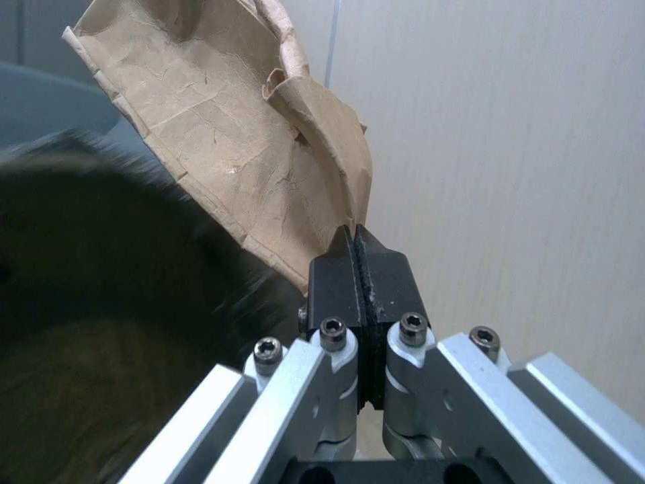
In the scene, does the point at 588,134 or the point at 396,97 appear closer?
the point at 588,134

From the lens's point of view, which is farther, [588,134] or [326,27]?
[326,27]

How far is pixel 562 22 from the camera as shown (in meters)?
0.794

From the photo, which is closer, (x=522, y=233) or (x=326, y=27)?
(x=522, y=233)

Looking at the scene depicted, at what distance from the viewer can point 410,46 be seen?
101.2 centimetres

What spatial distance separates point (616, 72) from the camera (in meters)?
0.744

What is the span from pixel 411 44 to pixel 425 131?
0.210 meters

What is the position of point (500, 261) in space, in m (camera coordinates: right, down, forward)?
(0.483, 0.037, 0.898)

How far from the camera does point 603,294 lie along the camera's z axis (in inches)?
30.51

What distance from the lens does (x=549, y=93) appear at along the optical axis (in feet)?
2.678

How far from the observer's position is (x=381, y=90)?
42.36 inches

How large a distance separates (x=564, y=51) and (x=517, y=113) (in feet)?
0.453

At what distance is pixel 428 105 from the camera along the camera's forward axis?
3.249ft

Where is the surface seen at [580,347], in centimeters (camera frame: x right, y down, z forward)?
(63.1, 19.3, 80.5)

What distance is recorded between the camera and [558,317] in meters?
0.828

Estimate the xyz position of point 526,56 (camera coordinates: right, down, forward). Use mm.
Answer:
(519, -360, 840)

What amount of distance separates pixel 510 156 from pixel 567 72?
186 mm

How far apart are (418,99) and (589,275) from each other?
1.860ft

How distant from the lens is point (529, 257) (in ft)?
2.815

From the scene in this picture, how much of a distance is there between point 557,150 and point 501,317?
35.2 cm

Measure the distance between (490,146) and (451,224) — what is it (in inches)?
7.52
